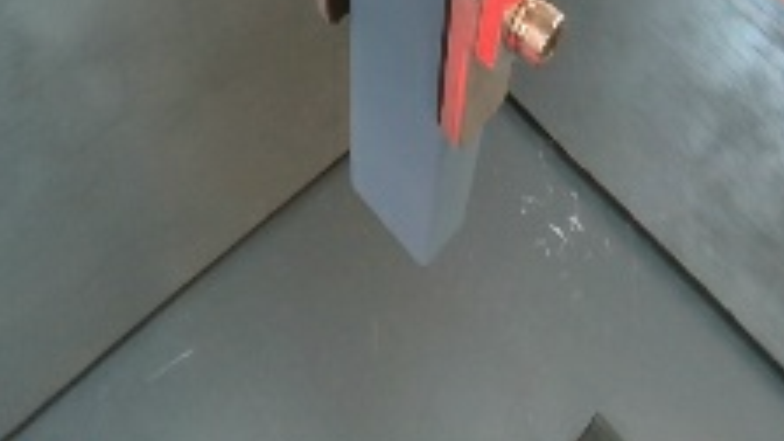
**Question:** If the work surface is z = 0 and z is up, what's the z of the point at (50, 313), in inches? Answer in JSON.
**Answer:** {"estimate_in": 1.3}

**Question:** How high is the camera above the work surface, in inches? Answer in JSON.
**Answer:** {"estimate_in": 12.6}

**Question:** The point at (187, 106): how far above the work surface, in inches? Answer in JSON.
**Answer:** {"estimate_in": 2.6}

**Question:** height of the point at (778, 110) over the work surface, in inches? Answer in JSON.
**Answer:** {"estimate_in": 3.0}

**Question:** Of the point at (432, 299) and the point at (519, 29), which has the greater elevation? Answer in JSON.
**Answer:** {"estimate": "point at (519, 29)"}

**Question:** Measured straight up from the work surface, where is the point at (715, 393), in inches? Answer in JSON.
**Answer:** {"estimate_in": 0.0}

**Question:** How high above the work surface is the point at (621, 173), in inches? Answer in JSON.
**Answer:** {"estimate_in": 0.8}

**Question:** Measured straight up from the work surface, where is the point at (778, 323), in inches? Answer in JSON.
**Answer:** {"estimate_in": 0.8}

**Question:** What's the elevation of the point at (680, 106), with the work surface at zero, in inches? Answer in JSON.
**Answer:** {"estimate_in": 2.2}

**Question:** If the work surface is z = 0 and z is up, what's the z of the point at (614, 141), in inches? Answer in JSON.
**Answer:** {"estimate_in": 1.1}

